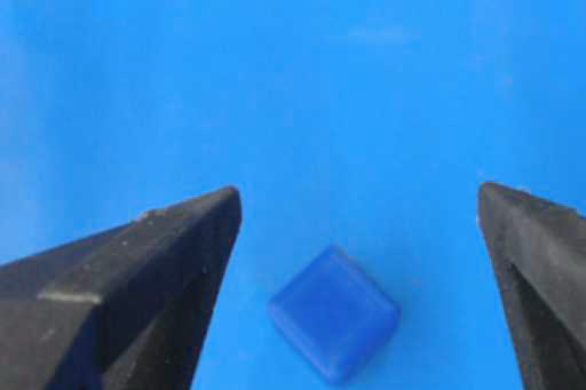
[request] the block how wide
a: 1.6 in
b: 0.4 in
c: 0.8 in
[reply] a: 1.6 in
